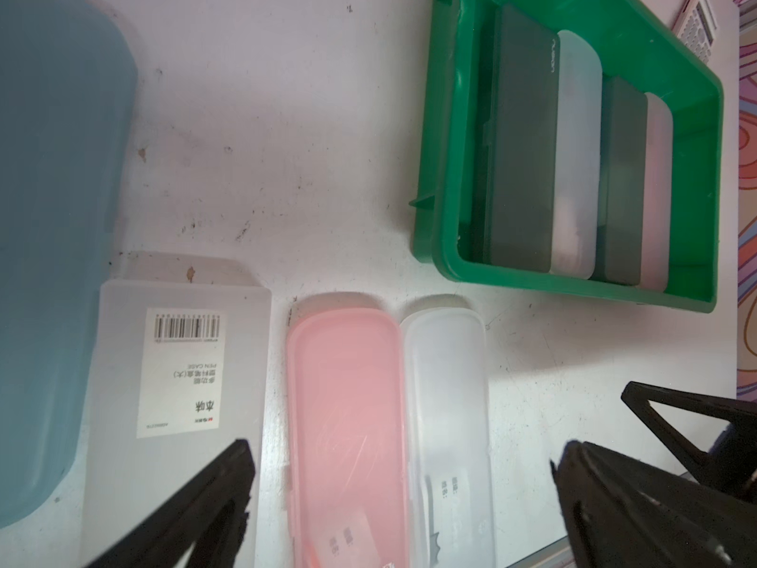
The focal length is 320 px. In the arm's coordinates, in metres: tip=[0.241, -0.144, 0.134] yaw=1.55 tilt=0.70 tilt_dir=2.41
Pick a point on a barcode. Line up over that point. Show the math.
Barcode: at (171, 326)
Where the gripper would land: (315, 374)
Gap right in the image ≈ -0.072 m
Gap up in the image ≈ 0.032 m
Image right, in the arm's axes = (cos(yaw), sin(yaw)) = (cos(1.55), sin(1.55)) = (0.021, 1.000)
Image up, in the arm's axes = (-sin(yaw), cos(yaw)) = (-1.000, 0.021)
Move = gap right × image right + gap up × image up = -0.072 × (0.021, 1.000) + 0.032 × (-1.000, 0.021) = (-0.034, -0.071) m
Goal = tip + move = (0.241, -0.144) + (-0.034, -0.071) = (0.207, -0.215) m
Length of the move = √((-0.034)² + (-0.071)²) = 0.079 m
Lined up before moving (within 0.02 m)? 0.079 ≥ 0.02, so no
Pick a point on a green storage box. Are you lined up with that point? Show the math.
Green storage box: at (640, 52)
Where the gripper would land: (315, 374)
Gap right in the image ≈ 0.306 m
Gap up in the image ≈ 0.269 m
Image right, in the arm's axes = (cos(yaw), sin(yaw)) = (cos(1.55), sin(1.55)) = (0.021, 1.000)
Image up, in the arm's axes = (-sin(yaw), cos(yaw)) = (-1.000, 0.021)
Move = gap right × image right + gap up × image up = 0.306 × (0.021, 1.000) + 0.269 × (-1.000, 0.021) = (-0.263, 0.312) m
Goal = tip + move = (0.241, -0.144) + (-0.263, 0.312) = (-0.022, 0.168) m
Length of the move = √((-0.263)² + 0.312²) = 0.408 m
Lined up (within 0.02 m)? 0.408 ≥ 0.02, so no
